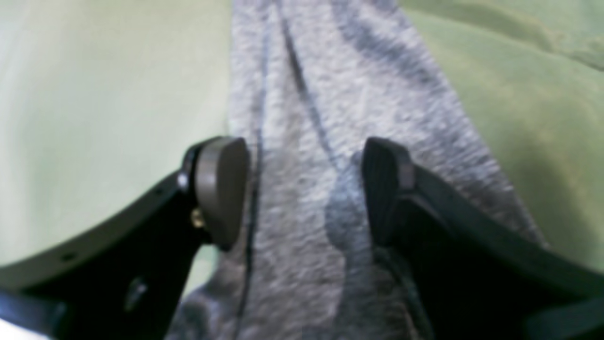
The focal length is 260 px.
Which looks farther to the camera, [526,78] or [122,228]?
[526,78]

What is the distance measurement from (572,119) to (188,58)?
18.8cm

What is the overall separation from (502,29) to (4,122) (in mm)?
262

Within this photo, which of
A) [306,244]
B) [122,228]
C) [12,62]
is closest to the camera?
[122,228]

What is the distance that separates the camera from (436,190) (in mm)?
73

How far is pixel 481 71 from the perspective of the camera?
121 millimetres

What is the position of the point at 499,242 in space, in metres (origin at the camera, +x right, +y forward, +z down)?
(0.042, 0.055, 0.015)

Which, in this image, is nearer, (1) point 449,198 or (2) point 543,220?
(1) point 449,198

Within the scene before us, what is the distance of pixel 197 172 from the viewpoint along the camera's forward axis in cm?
8.0

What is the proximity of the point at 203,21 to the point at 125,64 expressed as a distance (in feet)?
0.164

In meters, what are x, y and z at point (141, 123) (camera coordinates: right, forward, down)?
(-0.085, 0.136, -0.025)

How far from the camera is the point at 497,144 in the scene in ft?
0.365

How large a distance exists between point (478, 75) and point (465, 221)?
92 mm

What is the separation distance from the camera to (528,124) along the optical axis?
11.2 cm

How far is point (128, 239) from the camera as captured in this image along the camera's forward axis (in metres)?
0.061

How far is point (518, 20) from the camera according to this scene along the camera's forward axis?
122 millimetres

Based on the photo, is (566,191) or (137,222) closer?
(137,222)

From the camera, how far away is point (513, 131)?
0.368ft

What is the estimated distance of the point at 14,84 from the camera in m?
0.144

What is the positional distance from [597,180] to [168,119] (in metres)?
0.195

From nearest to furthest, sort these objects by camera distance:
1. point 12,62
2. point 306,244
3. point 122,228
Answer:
point 122,228 < point 306,244 < point 12,62

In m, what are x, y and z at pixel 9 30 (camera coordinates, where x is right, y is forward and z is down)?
(-0.182, 0.156, -0.087)
